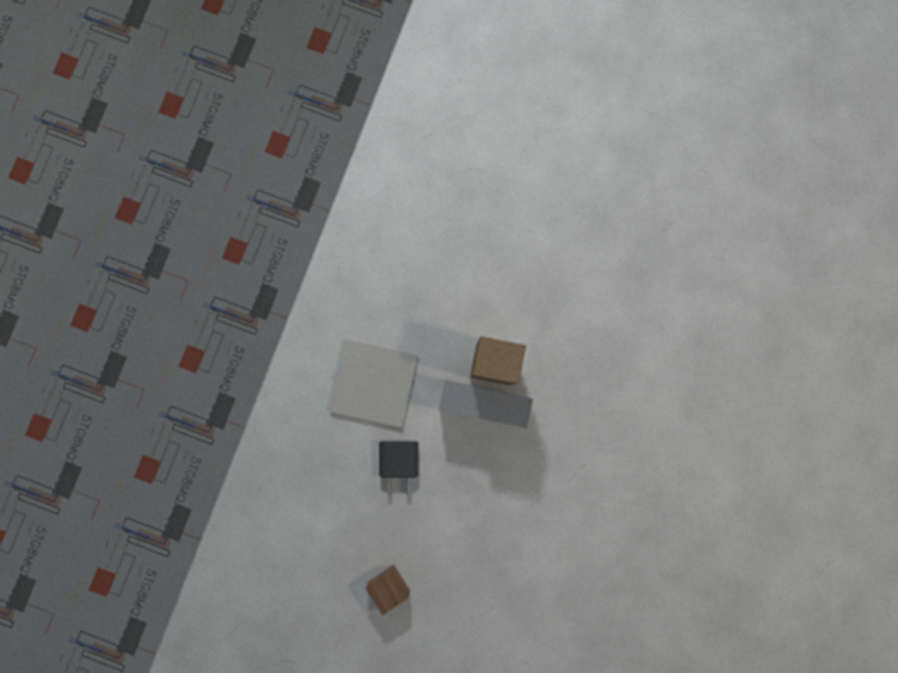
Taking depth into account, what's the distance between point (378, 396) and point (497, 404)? 13 cm
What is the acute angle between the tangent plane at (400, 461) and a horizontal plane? 0°
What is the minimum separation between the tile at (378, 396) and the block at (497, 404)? 3 cm
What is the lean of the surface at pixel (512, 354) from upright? 90°
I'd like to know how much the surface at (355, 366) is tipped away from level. 0°
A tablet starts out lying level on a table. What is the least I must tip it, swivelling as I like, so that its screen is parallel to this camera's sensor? 4°
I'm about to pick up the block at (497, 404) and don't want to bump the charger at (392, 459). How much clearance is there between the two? 4 cm
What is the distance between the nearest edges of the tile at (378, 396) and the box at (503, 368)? 6 cm
